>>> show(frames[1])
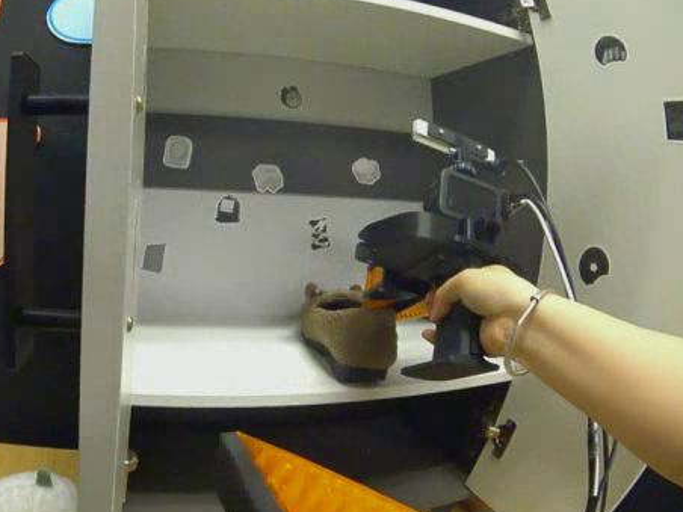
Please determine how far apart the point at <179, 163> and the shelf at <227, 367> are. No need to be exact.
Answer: The segment joining the point at <179, 163> and the shelf at <227, 367> has a length of 35 cm.
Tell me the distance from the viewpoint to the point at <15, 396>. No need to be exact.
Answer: The camera sees the point at <15, 396> at a depth of 73 cm.
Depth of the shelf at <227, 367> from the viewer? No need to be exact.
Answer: The scene depth at the shelf at <227, 367> is 52 cm.
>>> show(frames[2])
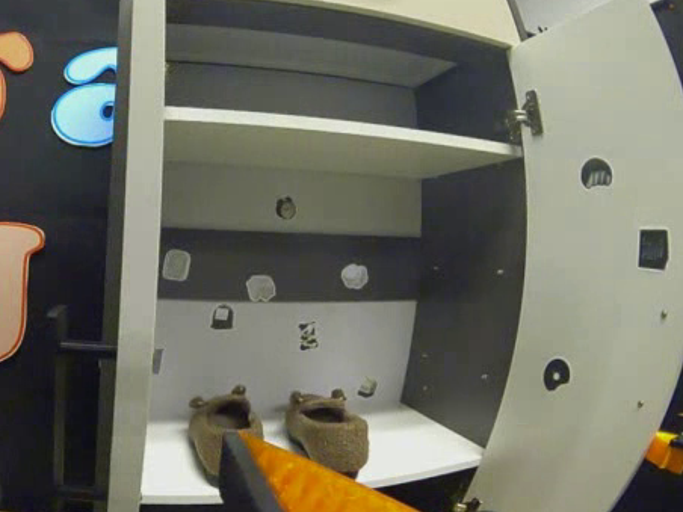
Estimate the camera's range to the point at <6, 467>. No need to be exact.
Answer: The point at <6, 467> lies at roughly 69 cm from the camera.
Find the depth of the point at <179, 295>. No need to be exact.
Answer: Measured from the camera, the point at <179, 295> is 71 cm away.
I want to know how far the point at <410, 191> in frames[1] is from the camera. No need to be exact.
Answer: The point at <410, 191> in frames[1] sits 85 cm from the camera.
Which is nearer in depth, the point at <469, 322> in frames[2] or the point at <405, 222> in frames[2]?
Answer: Of the point at <469, 322> in frames[2] and the point at <405, 222> in frames[2], the shallower in depth is the point at <469, 322> in frames[2].
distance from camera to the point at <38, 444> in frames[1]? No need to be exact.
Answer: The point at <38, 444> in frames[1] is at a depth of 76 cm.
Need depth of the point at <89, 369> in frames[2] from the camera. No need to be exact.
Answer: From the look of it, the point at <89, 369> in frames[2] is 75 cm from the camera.
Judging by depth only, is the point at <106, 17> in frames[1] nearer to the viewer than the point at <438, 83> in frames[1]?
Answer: Yes
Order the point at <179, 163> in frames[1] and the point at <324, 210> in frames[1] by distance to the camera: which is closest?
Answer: Weighing the point at <179, 163> in frames[1] against the point at <324, 210> in frames[1] for camera distance, the nearer is the point at <179, 163> in frames[1].
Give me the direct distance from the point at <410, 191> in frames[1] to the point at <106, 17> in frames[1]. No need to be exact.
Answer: Going straight from the point at <410, 191> in frames[1] to the point at <106, 17> in frames[1] covers 74 cm.
